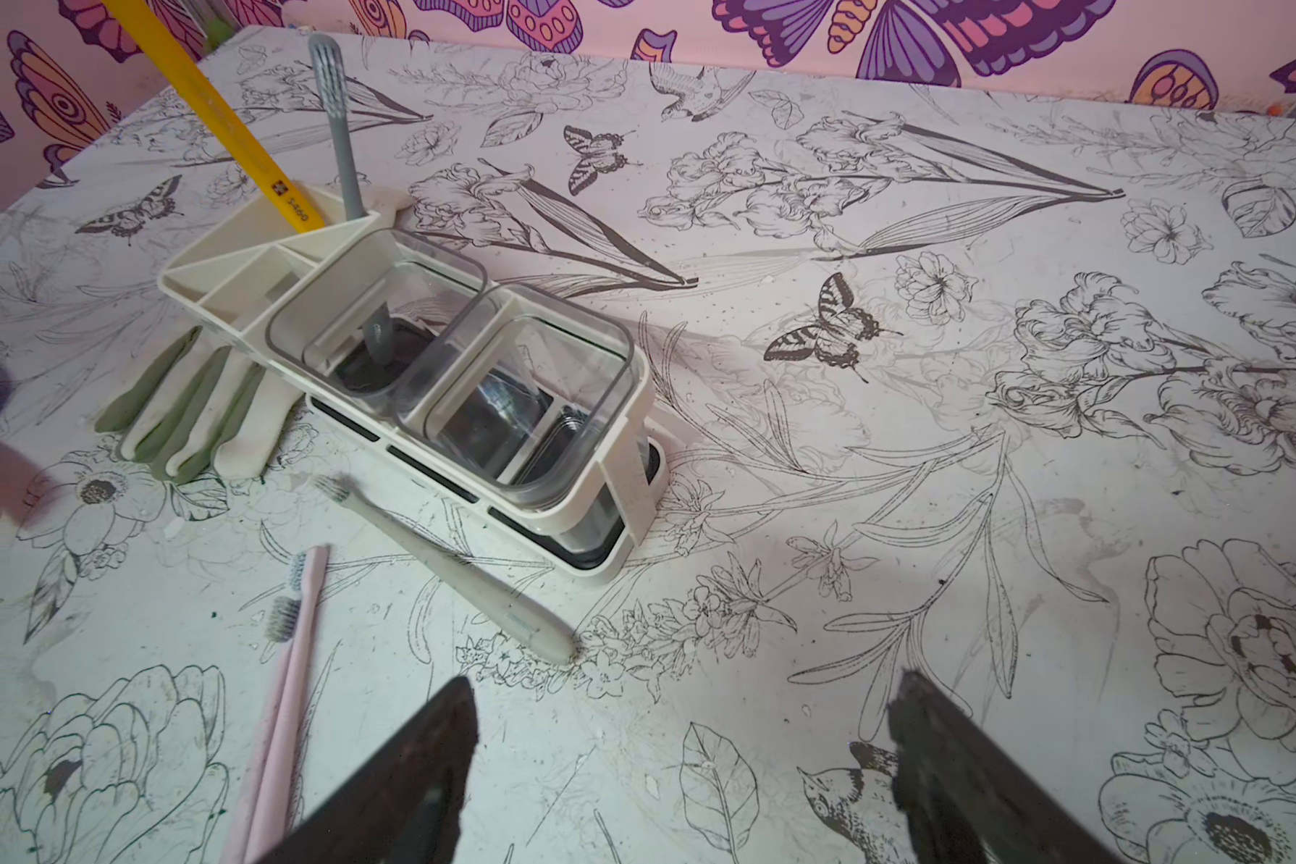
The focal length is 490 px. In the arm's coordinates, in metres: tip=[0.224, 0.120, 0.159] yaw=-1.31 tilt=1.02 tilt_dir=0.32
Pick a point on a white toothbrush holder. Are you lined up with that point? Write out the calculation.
White toothbrush holder: pixel (226, 248)
Spot straight below the gripper: (713, 734)
Error right in the picture ≈ -0.233 m
Error up in the picture ≈ 0.187 m
Picture right, in the arm's axes = (cos(yaw), sin(yaw)) = (cos(-1.31), sin(-1.31)) = (0.258, -0.966)
Picture up, in the arm's axes = (-sin(yaw), cos(yaw)) = (0.966, 0.258)
Move = error right · picture right + error up · picture up = -0.233 · (0.258, -0.966) + 0.187 · (0.966, 0.258) = (0.121, 0.273) m
Goal = tip + move = (0.224, 0.120) + (0.121, 0.273) = (0.345, 0.393) m
Distance to move = √(0.121² + 0.273²) = 0.299 m
Lined up (within 0.02 m)? 0.299 ≥ 0.02, so no
